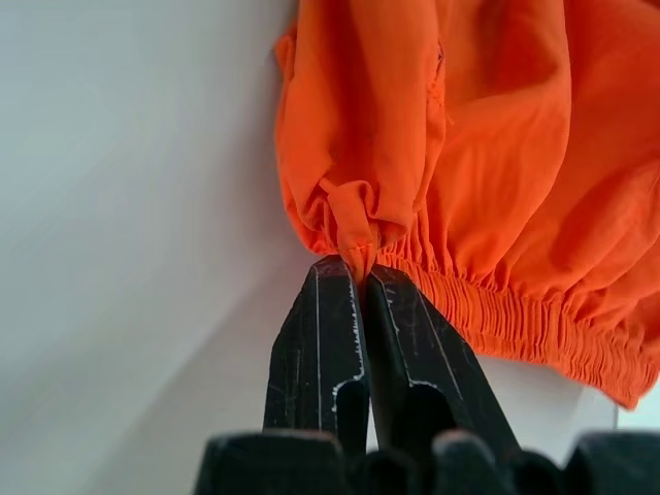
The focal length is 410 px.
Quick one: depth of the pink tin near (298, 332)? not in frame
